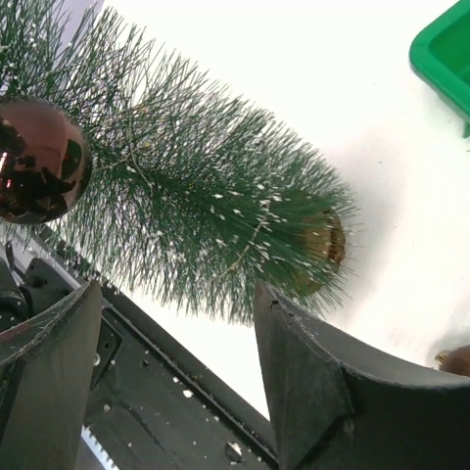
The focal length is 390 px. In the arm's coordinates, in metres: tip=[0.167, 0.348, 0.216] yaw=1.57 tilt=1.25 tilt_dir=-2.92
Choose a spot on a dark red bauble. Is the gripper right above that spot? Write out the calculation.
Dark red bauble: pixel (23, 157)
Spot straight below the gripper: (321, 326)
Gap right in the picture ≈ 0.000 m
Gap up in the picture ≈ 0.024 m
Picture right, in the arm's axes = (cos(yaw), sin(yaw)) = (cos(1.57), sin(1.57)) = (0.001, 1.000)
Picture up, in the arm's axes = (-sin(yaw), cos(yaw)) = (-1.000, 0.001)
Move = gap right · picture right + gap up · picture up = 0.000 · (0.001, 1.000) + 0.024 · (-1.000, 0.001) = (-0.024, 0.000) m
New position = tip + move = (0.167, 0.348) + (-0.024, 0.000) = (0.143, 0.348) m
Length of the move = √((-0.024)² + 0.000²) = 0.024 m
Lined up (within 0.02 m)? 0.024 ≥ 0.02, so no
